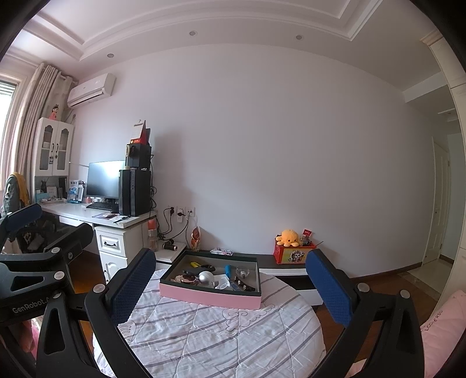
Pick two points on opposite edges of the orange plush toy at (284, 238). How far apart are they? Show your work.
True size ~ 19.2 cm
Opposite edges: (275, 238), (299, 238)
Size in pixels = 299 - 275 = 24 px
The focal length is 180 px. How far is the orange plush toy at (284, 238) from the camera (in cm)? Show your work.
Distance from the camera = focal length * true size / size in pixels = 180 * 19.2 / 24 = 144.0 cm
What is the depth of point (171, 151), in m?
1.531
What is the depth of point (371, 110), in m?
1.367
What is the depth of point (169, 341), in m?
0.270
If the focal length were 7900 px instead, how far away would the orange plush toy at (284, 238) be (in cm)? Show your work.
Distance from the camera = focal length * true size / size in pixels = 7900 * 19.2 / 24 = 6320.0 cm
